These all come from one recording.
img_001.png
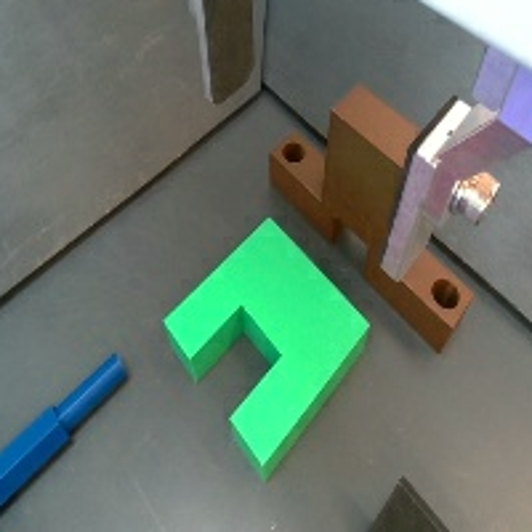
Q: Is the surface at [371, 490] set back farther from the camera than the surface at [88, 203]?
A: no
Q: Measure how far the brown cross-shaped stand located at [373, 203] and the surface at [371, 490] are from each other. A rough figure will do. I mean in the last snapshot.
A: 140 millimetres
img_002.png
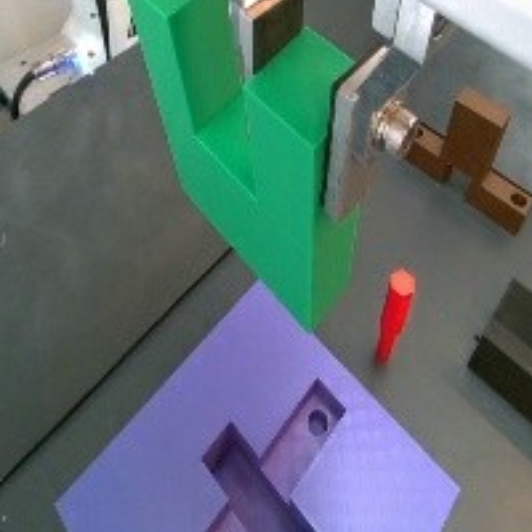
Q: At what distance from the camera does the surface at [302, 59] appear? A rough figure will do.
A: 141 millimetres
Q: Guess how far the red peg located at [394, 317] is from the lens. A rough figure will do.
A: 387 millimetres
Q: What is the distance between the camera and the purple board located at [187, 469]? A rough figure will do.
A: 348 millimetres
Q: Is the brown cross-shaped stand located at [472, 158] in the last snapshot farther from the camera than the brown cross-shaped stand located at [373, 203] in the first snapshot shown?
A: yes
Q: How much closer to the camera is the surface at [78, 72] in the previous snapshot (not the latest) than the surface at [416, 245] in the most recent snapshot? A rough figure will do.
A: 188 millimetres
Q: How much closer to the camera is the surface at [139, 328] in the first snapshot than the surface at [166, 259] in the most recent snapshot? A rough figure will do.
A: 158 millimetres
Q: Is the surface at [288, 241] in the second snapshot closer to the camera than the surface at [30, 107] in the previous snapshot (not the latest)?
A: yes
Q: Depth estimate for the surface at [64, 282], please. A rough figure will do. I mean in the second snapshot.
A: 422 millimetres
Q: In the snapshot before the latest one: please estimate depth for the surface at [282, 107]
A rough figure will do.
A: 420 millimetres
